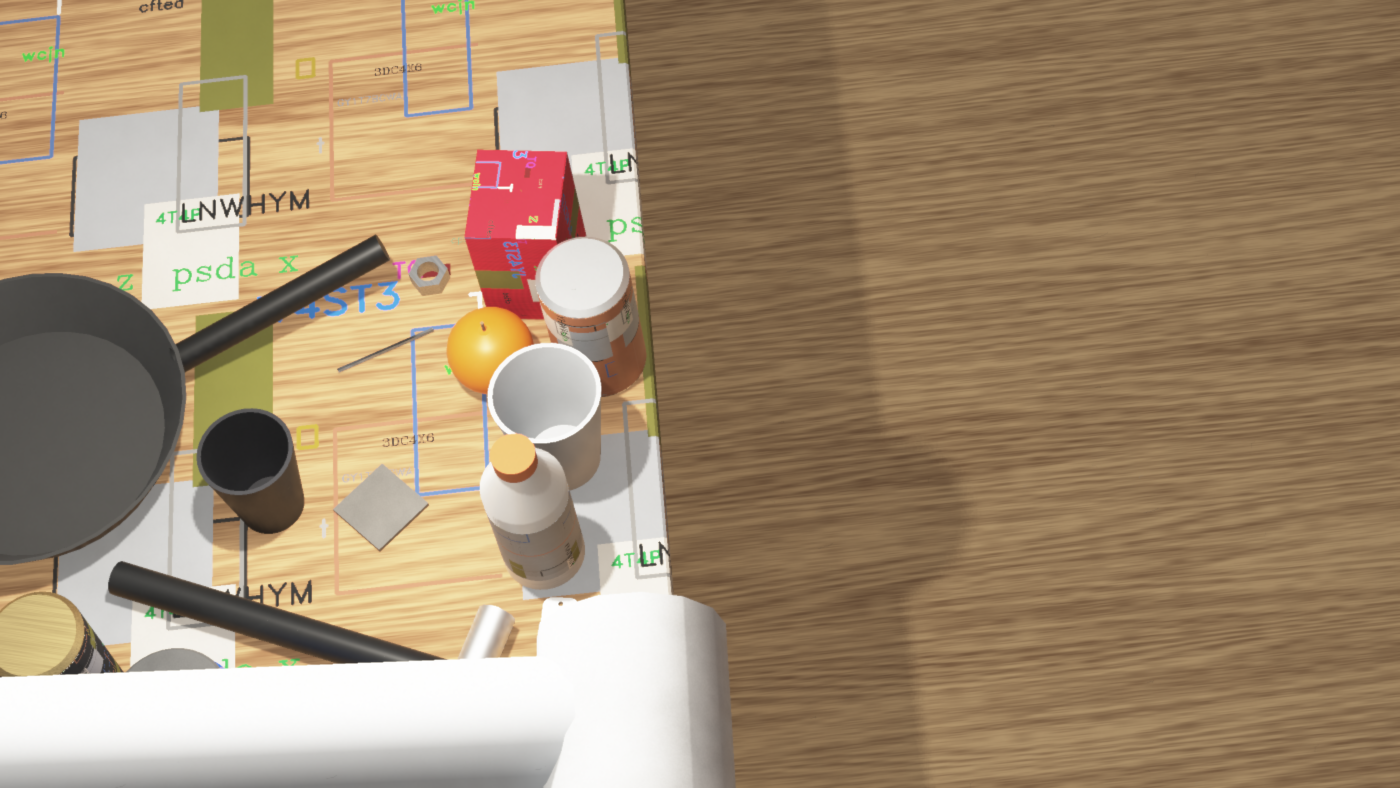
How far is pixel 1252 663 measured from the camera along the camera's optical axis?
8.168ft

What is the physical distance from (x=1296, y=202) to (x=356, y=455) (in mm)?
1263

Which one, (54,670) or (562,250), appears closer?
(54,670)

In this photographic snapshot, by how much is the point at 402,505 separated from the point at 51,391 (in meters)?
0.290

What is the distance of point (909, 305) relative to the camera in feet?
8.908

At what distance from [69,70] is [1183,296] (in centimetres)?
120.3

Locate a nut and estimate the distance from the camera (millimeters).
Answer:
(425, 267), 1934 millimeters

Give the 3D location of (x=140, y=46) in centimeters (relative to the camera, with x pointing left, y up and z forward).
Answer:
(45.0, 27.9, 206.7)

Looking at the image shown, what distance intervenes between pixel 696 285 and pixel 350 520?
0.965 metres

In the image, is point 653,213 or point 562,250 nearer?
point 562,250

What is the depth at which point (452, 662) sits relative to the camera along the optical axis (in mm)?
1369

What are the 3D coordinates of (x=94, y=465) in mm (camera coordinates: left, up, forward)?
(442, -52, 1879)

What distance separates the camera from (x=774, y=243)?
9.076 ft

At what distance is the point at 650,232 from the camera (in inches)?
109.71

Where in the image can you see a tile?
(381, 507)

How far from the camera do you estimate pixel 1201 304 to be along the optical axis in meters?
2.686

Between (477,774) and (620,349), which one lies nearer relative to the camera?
(477,774)

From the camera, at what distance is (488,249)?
71.97 inches

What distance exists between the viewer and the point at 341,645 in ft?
5.805
